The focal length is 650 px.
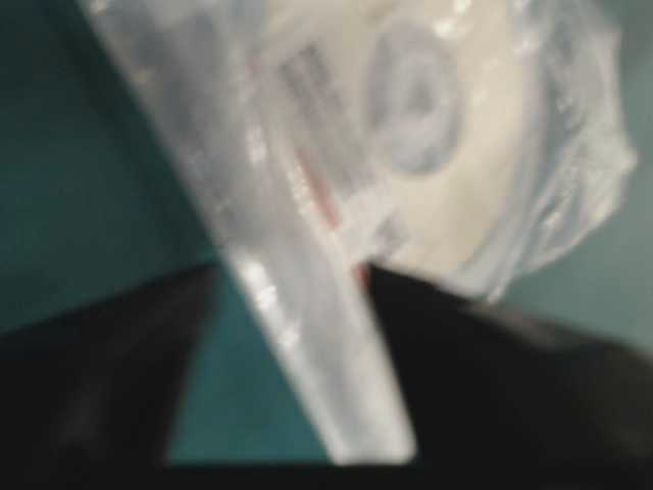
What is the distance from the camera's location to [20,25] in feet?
0.540

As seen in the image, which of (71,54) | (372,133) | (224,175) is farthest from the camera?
(372,133)

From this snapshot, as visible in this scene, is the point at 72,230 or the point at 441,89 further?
the point at 441,89

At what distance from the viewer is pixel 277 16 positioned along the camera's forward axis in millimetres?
213

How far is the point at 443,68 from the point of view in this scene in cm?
27.2

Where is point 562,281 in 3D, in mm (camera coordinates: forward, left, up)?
(357, -136, -22)

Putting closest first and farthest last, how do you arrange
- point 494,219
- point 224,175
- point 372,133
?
point 224,175, point 372,133, point 494,219

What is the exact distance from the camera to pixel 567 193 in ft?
1.148

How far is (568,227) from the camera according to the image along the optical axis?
0.355m

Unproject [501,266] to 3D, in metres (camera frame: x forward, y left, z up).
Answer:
(0.313, -0.090, -0.012)

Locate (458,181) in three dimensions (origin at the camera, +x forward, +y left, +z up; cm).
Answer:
(28.5, -6.3, 2.6)

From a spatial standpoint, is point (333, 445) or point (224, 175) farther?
point (333, 445)

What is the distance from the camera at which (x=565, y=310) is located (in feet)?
1.193

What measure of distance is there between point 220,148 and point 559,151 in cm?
20.9

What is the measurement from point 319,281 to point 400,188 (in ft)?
0.177

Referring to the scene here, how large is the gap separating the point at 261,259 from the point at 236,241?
0.012 m

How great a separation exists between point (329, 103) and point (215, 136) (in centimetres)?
4.9

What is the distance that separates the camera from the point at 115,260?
0.186 meters

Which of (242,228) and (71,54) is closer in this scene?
(71,54)

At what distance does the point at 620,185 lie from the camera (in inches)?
15.46

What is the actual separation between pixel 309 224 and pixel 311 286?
0.89 inches

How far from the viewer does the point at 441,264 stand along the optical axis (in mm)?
282

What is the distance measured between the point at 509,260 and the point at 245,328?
0.156 metres
